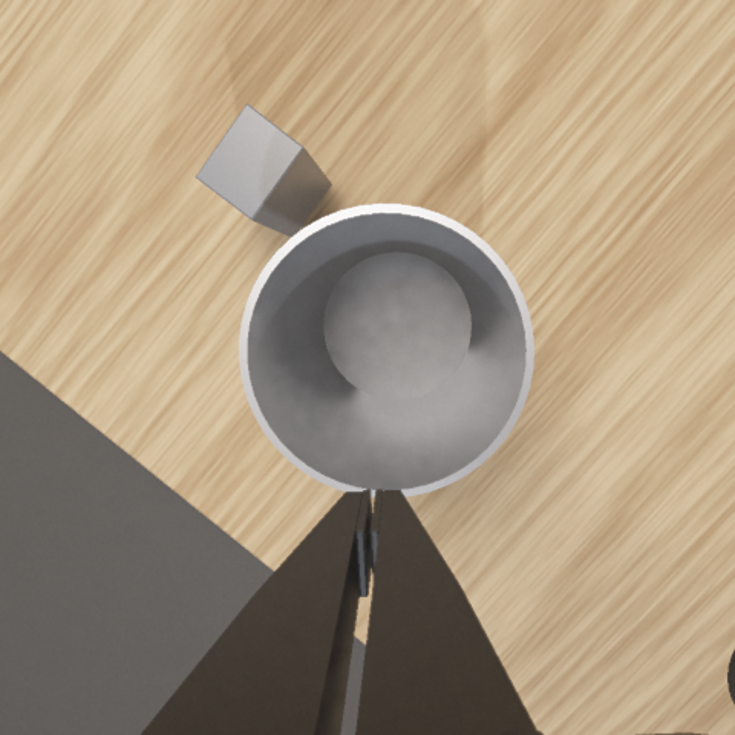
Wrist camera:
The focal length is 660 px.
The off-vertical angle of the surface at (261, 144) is 90 deg.
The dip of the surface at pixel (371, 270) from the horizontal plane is 0 deg.
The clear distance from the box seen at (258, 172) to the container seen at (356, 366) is 32 mm.
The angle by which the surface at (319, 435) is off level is 90 deg.
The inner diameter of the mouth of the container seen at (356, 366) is 99 mm.
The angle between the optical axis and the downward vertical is 8 deg.
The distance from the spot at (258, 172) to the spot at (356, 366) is 146 mm.
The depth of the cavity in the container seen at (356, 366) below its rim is 173 mm.
